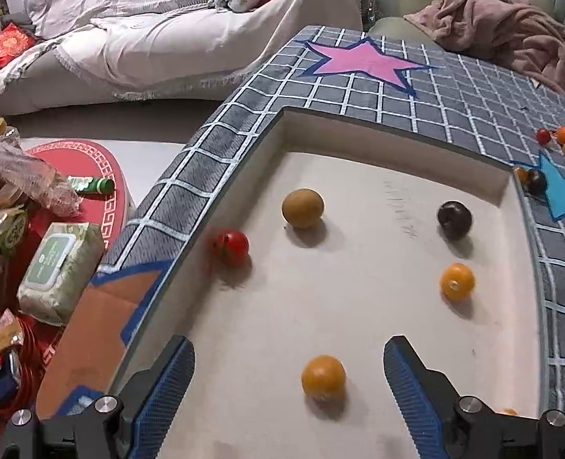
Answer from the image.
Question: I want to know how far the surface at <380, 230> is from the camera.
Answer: About 21 cm.

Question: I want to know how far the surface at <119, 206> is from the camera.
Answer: About 50 cm.

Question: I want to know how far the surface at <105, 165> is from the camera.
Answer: About 58 cm.

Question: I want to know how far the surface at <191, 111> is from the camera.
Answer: About 128 cm.

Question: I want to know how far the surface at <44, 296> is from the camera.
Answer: About 33 cm.

